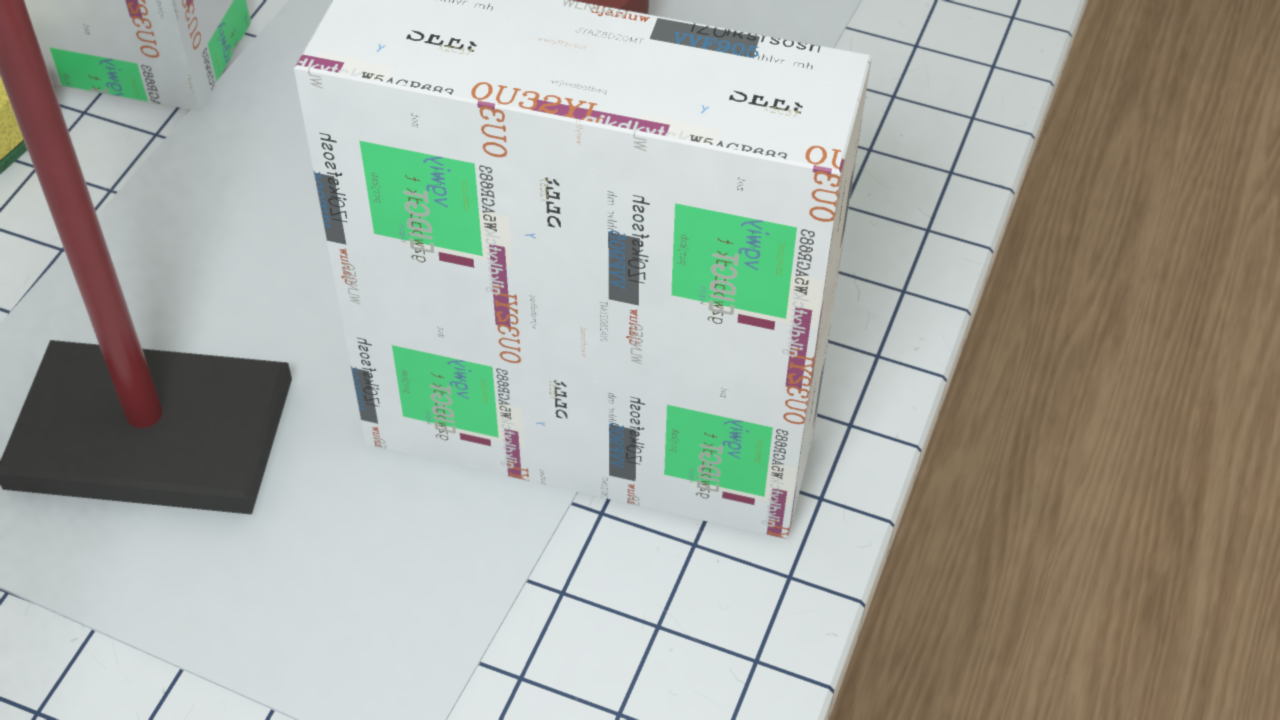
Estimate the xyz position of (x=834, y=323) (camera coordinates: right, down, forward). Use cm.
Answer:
(8.2, -1.5, 73.7)

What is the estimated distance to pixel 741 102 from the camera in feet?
1.735

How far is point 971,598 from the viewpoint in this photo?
147.3 cm

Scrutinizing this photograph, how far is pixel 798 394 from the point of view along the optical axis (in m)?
0.597

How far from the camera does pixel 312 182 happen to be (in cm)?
78.3

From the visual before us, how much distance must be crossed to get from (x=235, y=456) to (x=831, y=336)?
9.78 inches

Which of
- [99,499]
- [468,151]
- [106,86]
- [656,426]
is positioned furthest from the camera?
[106,86]

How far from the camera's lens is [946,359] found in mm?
726

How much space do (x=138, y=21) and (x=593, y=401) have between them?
0.981ft

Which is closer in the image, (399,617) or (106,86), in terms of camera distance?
(399,617)

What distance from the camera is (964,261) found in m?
0.760

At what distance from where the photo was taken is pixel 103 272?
0.610 meters

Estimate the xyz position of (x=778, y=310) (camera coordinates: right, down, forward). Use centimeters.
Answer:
(4.5, -1.6, 56.6)

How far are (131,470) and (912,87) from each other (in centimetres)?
40.1

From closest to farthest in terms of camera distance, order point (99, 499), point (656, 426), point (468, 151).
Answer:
1. point (468, 151)
2. point (656, 426)
3. point (99, 499)

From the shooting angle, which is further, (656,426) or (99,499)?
(99,499)

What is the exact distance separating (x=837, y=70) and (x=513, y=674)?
0.815 feet

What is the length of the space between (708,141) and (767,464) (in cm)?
15.6

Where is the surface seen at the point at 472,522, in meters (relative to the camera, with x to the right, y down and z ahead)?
(-0.064, 0.062, 0.671)

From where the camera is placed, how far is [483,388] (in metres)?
0.642

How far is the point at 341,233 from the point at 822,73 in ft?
0.569

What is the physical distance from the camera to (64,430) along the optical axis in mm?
677
